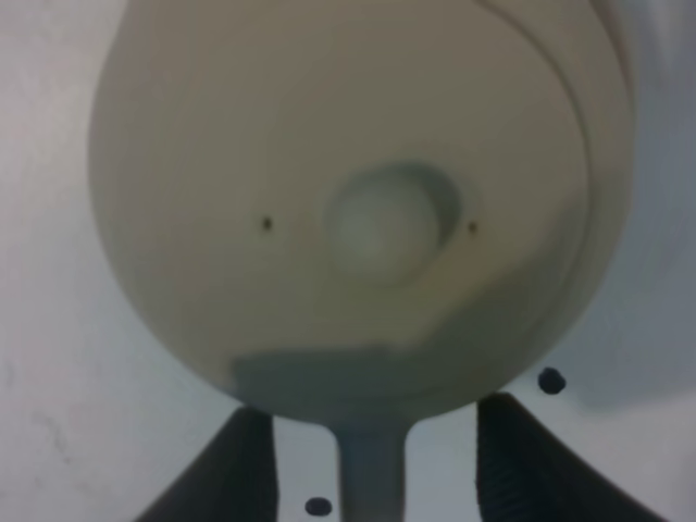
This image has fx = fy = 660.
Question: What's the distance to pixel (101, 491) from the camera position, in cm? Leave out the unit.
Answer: 17.8

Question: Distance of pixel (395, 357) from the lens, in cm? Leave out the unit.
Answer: 10.2

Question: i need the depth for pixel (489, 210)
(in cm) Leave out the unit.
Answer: 9.6

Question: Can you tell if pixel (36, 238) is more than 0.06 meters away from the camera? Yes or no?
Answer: yes

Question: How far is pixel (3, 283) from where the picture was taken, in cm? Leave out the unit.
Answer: 15.7

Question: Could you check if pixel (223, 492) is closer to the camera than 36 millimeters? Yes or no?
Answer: no

